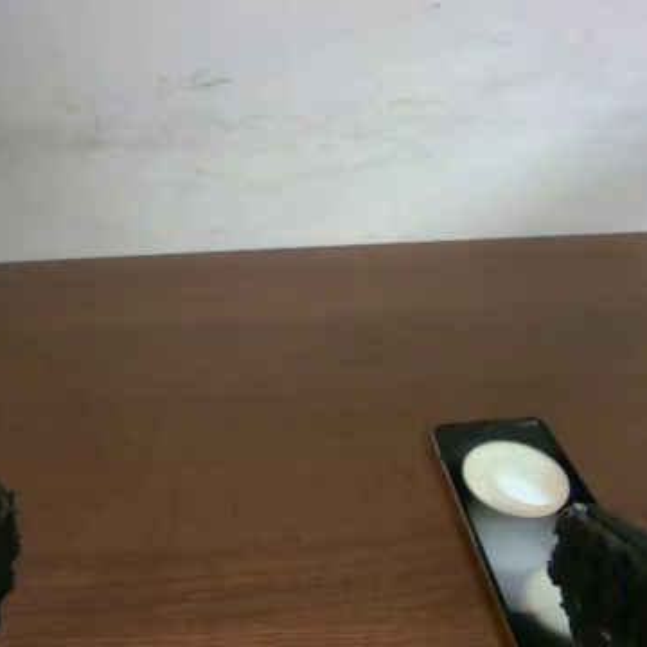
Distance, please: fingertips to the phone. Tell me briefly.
Straight-line range from the fingertips to the phone: 0.263 metres.
